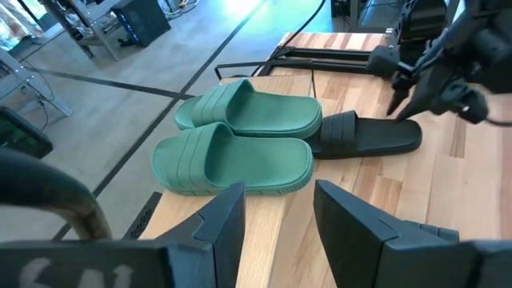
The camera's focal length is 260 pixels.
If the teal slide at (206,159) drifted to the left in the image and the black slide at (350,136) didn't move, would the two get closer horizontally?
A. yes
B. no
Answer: B
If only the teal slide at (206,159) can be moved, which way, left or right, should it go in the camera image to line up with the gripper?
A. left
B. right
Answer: B
